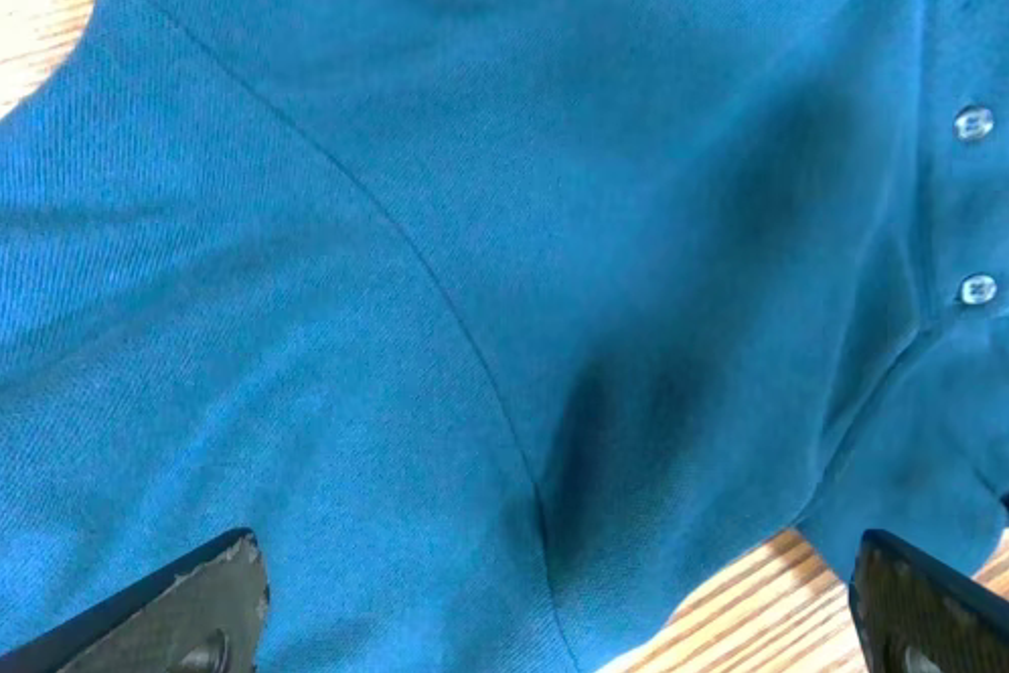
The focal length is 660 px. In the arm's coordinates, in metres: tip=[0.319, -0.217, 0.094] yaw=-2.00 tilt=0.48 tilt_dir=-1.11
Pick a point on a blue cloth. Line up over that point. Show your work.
Blue cloth: at (444, 264)
Spot straight below the gripper: (449, 413)
Gap right in the picture ≈ -0.001 m
Gap up in the picture ≈ 0.043 m
Picture right, in the arm's axes = (cos(yaw), sin(yaw)) = (cos(-2.00), sin(-2.00)) = (-0.416, -0.909)
Picture up, in the arm's axes = (-sin(yaw), cos(yaw)) = (0.909, -0.416)
Move = gap right × picture right + gap up × picture up = -0.001 × (-0.416, -0.909) + 0.043 × (0.909, -0.416) = (0.040, -0.017) m
New position = tip + move = (0.319, -0.217) + (0.040, -0.017) = (0.359, -0.234) m
Distance to move = √(0.040² + (-0.017)²) = 0.043 m
Lined up before moving (within 0.02 m)? 0.043 ≥ 0.02, so no
